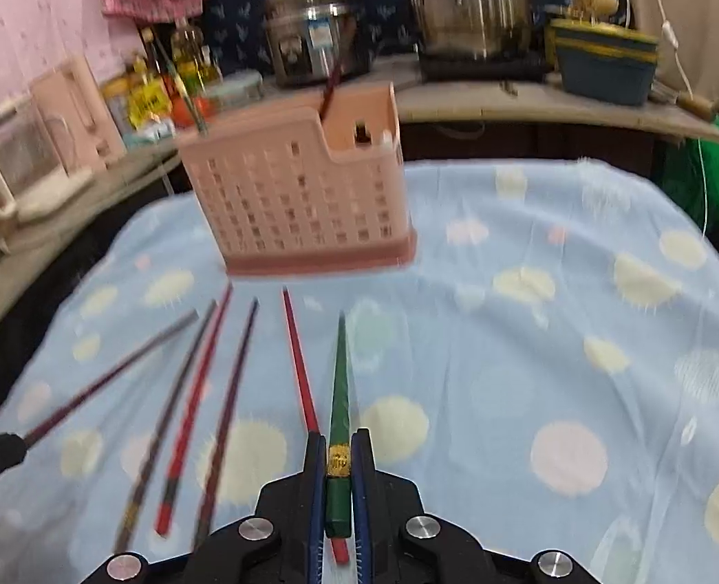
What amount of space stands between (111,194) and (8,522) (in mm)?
515

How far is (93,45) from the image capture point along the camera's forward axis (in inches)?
35.32

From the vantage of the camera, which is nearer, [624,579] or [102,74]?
[624,579]

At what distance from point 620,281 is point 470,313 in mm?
130

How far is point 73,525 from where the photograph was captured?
0.212m

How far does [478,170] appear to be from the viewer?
1.420 feet

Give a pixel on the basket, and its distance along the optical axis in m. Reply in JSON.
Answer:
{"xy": [300, 201], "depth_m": 0.341}

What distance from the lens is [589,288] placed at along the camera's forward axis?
0.303 meters

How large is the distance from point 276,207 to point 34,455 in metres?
0.301

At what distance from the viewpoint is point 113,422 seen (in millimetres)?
284

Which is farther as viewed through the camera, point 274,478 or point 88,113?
point 88,113

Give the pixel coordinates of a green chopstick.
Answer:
(339, 386)

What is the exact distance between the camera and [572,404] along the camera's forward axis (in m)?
0.228

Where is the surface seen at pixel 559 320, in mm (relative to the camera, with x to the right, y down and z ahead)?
(138, 16, 272)

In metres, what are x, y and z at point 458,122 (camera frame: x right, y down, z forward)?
(0.183, -0.316, 0.732)

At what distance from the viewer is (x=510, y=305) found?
0.294 metres

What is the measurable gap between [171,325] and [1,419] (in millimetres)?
219

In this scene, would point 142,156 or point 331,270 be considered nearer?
point 331,270

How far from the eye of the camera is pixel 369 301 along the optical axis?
0.337m
